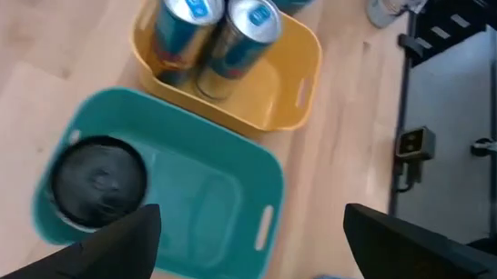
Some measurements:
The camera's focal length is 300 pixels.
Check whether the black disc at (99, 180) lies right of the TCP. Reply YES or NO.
NO

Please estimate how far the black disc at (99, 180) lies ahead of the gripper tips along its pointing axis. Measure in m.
Close to 0.056 m.

